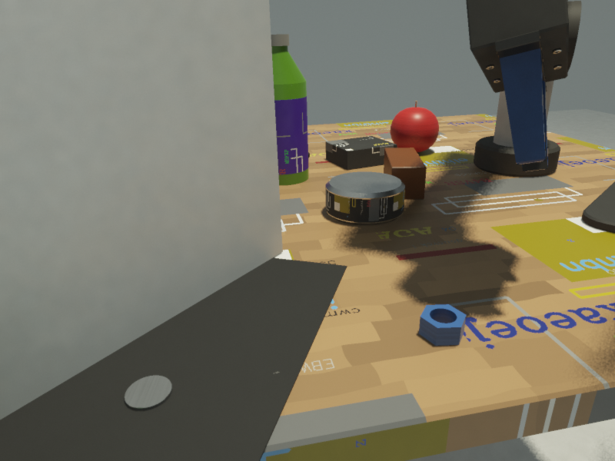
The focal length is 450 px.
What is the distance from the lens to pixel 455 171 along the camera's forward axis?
2.075ft

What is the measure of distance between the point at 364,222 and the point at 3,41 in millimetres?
330

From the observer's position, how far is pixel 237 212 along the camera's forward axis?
0.350 m

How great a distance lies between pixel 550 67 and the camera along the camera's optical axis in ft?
1.017

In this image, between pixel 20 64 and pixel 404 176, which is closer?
pixel 20 64

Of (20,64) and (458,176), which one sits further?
(458,176)

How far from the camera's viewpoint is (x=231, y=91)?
318mm

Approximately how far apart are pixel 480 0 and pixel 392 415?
0.787ft

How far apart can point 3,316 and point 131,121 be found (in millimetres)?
122

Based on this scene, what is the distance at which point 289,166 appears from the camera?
0.587m

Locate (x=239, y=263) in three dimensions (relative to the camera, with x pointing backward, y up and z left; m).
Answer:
(-0.365, -0.026, 0.055)

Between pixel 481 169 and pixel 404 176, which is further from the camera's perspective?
pixel 481 169

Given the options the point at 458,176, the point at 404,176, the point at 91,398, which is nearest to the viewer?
the point at 91,398

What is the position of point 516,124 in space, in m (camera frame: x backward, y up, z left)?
(-0.274, 0.064, -0.126)

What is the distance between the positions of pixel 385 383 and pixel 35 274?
7.73 inches

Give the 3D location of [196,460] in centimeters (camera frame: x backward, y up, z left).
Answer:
(-21.0, -10.7, 5.2)

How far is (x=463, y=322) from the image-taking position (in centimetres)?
28.6

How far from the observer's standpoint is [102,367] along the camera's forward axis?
27.1 cm

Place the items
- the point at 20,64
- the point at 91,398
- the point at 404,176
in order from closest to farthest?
the point at 20,64 < the point at 91,398 < the point at 404,176

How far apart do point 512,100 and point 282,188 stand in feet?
1.149

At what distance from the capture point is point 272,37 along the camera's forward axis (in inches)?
21.38

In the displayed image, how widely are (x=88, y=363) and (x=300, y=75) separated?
1.375 ft

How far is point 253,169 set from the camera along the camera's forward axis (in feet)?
1.163
